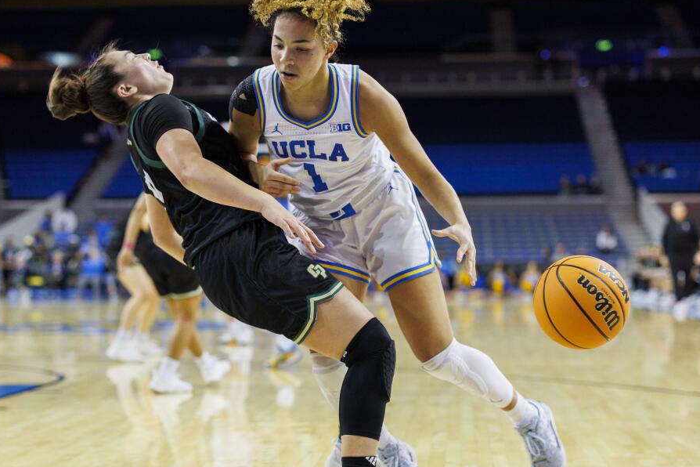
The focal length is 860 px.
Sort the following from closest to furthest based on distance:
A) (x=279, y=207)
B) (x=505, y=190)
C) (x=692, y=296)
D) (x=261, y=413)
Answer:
(x=279, y=207)
(x=261, y=413)
(x=692, y=296)
(x=505, y=190)

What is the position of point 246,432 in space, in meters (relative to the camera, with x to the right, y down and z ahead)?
(-0.52, 0.99, 4.28)

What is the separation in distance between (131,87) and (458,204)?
3.84 feet

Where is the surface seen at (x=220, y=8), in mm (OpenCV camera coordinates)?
(-4517, -7836, 30222)

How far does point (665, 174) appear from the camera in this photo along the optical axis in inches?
1009

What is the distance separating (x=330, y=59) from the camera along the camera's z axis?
123 inches

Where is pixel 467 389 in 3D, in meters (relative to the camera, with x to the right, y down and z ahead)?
(0.44, 0.58, 3.19)

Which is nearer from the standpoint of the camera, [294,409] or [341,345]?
[341,345]

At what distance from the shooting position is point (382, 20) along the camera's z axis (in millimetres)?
30706

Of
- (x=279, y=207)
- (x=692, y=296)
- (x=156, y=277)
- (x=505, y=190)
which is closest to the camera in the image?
(x=279, y=207)

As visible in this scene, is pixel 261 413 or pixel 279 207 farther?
pixel 261 413

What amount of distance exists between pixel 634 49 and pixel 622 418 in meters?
25.1

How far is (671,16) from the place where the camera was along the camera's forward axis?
29.7m

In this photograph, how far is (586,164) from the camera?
27.2 metres

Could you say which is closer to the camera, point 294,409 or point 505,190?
point 294,409

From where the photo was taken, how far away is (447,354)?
3.08 metres

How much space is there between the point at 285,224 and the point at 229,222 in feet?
1.16

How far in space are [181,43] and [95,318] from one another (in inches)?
667

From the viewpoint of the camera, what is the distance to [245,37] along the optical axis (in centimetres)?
3042

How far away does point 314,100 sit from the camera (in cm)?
295

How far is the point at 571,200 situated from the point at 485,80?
557cm

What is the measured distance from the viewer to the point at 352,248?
10.6 feet

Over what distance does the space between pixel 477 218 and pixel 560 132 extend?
16.6 feet
